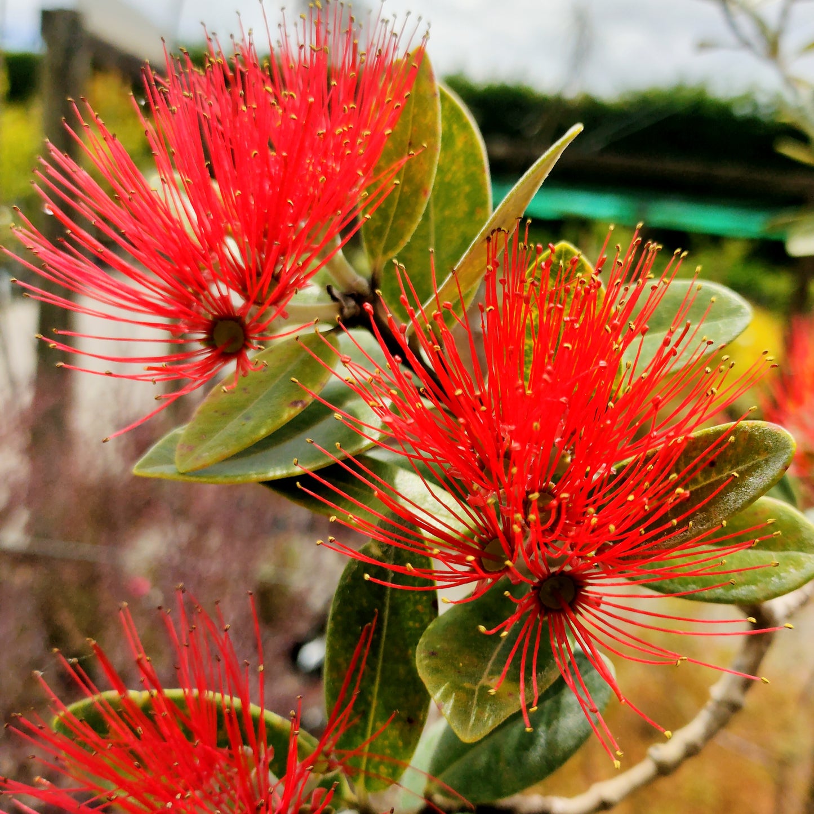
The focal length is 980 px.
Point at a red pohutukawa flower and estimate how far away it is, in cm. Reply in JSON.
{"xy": [554, 451], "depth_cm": 15.1}
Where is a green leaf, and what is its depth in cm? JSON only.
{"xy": [178, 699], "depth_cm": 16.1}
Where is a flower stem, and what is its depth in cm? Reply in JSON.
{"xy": [311, 312], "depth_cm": 16.1}
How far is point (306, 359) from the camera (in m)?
0.159
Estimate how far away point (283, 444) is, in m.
0.158
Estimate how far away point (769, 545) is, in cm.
15.3
